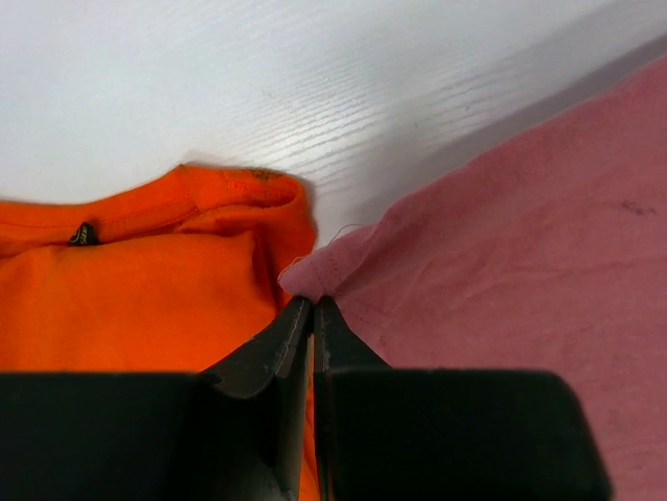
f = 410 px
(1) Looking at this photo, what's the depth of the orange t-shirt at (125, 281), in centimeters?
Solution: 19.3
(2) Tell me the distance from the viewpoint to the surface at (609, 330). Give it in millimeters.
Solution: 202
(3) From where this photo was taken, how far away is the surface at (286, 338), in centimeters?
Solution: 10.0
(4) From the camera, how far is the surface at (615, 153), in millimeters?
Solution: 171
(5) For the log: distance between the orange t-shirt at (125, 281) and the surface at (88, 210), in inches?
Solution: 2.1
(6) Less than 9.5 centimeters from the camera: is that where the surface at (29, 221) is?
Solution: No.
